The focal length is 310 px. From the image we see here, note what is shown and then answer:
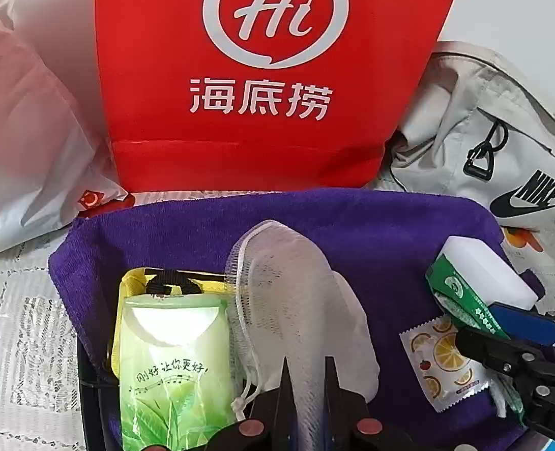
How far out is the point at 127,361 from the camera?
113 mm

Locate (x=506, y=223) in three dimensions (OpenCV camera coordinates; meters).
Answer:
(0.272, -0.015, 0.302)

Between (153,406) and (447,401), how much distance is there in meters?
0.18

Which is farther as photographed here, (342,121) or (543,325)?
(342,121)

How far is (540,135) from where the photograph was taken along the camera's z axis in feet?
0.77

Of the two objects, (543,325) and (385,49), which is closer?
(543,325)

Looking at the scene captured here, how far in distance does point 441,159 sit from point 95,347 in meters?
0.31

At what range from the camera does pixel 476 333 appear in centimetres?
13.9

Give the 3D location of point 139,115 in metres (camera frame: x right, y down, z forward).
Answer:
(-0.099, -0.083, 0.200)

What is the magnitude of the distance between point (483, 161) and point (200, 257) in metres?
0.27

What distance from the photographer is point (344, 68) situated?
0.624 feet

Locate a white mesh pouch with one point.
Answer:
(297, 300)

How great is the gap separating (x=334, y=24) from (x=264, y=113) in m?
0.08

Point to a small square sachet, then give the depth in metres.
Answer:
(444, 361), 0.174 metres

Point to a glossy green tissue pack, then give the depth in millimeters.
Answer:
[175, 366], 112 millimeters

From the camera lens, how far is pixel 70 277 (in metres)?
0.15

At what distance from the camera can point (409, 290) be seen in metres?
0.22

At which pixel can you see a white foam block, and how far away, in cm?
[490, 274], 19.7 cm

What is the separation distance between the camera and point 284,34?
169 millimetres

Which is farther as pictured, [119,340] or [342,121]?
[342,121]

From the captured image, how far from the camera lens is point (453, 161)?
262 millimetres
